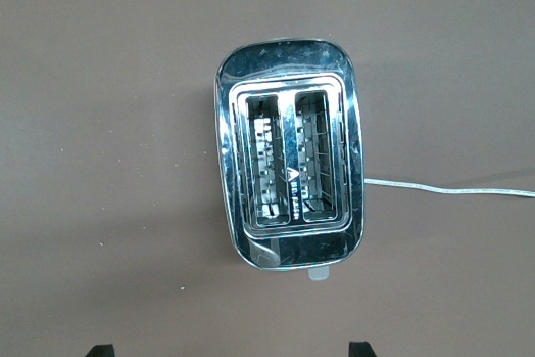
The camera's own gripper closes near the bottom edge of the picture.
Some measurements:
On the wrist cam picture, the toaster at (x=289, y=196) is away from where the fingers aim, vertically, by 38 mm up.
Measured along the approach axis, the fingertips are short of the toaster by 283 mm.
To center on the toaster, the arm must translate right.
